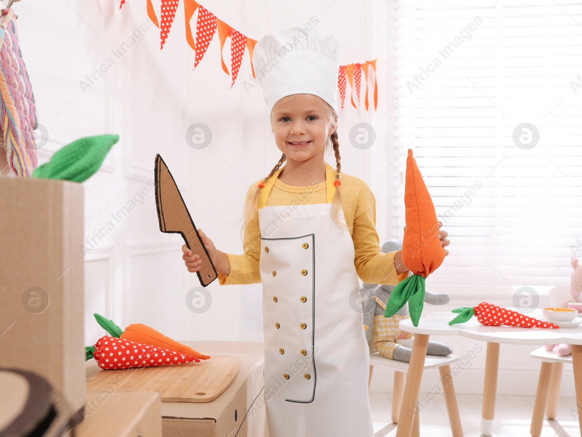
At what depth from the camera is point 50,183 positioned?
0.97 feet

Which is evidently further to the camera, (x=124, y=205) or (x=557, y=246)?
(x=557, y=246)

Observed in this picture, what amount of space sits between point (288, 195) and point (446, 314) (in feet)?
3.52

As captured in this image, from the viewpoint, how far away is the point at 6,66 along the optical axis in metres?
0.76

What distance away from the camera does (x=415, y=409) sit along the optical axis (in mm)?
1464

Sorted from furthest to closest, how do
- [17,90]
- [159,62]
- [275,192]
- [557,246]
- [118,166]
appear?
1. [557,246]
2. [159,62]
3. [118,166]
4. [275,192]
5. [17,90]

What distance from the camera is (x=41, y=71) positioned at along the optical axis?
987 mm

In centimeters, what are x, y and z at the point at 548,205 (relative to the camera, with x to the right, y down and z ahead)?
(131, -6, 230)

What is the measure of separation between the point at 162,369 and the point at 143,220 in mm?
769

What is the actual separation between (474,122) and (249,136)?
116 centimetres

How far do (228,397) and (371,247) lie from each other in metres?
0.45

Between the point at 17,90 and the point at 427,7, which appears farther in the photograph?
the point at 427,7

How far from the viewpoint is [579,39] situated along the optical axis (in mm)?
2298

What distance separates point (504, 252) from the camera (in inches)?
91.3

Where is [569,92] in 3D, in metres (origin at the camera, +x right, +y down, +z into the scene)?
(1.42, -0.64, 2.30)

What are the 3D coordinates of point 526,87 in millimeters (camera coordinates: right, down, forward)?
(1204, -668, 2309)

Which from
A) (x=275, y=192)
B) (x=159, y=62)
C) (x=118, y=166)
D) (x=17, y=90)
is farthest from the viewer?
(x=159, y=62)

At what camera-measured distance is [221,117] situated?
2.18m

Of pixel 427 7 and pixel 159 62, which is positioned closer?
pixel 159 62

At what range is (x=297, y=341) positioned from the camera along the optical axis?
0.95 m

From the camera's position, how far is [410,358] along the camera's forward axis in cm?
157

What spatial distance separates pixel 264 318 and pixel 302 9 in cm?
180

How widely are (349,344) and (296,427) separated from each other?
205 mm
